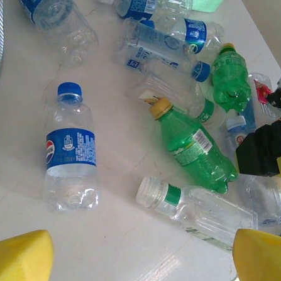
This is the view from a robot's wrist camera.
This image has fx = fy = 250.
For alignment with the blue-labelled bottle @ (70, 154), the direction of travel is left.
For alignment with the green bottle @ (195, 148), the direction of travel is right.
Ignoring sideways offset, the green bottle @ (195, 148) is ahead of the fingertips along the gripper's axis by 0.234 meters.
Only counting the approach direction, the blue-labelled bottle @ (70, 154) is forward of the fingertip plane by 0.165 meters.
